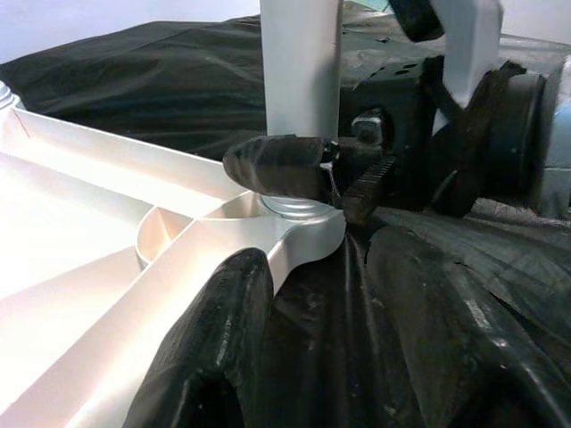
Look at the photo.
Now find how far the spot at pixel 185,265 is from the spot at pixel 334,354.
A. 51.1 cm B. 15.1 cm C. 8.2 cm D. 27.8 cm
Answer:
C
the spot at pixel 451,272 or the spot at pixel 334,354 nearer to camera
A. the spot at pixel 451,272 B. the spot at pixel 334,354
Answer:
A
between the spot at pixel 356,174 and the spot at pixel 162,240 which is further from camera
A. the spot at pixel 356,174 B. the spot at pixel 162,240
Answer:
B
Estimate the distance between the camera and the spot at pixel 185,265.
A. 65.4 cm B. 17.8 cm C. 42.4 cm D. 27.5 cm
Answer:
B
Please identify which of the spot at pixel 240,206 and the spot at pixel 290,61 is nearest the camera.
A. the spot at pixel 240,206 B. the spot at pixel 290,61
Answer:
B
